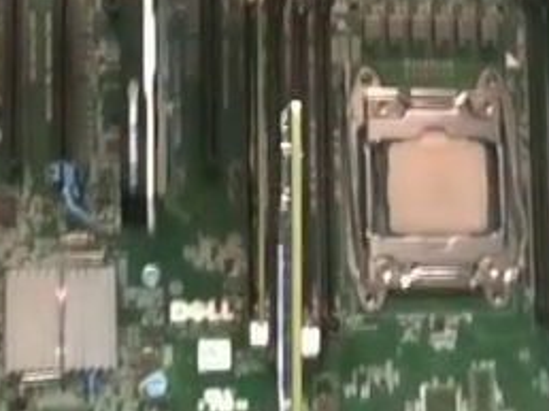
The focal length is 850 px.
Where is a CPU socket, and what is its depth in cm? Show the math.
Position in the image: (437, 205)
Edges: (432, 90), (439, 290)
Span in pixels = sqrt((439 - 432)**2 + (290 - 90)**2) = 200 px
Actual span ~ 8.5 cm
Distance from the camera = focal length * actual span / span in pixels = 850 * 8.5 / 200 = 36.1 cm
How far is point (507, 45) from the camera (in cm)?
37.3
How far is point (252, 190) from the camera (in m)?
0.36
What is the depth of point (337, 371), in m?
0.36
